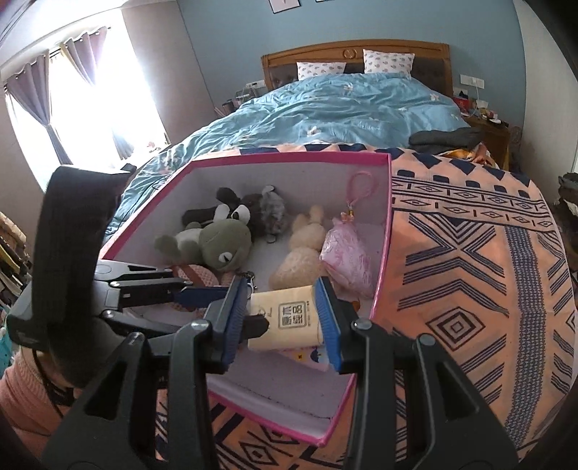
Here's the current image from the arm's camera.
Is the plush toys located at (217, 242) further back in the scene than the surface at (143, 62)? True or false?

false

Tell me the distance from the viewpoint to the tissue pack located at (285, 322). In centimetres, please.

16.3 cm

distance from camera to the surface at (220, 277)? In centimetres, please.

24.9 cm

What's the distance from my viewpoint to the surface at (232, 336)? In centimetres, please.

7.7 cm

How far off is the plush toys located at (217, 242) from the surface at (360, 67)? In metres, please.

1.907 m

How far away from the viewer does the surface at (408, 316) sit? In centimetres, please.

18.0 cm

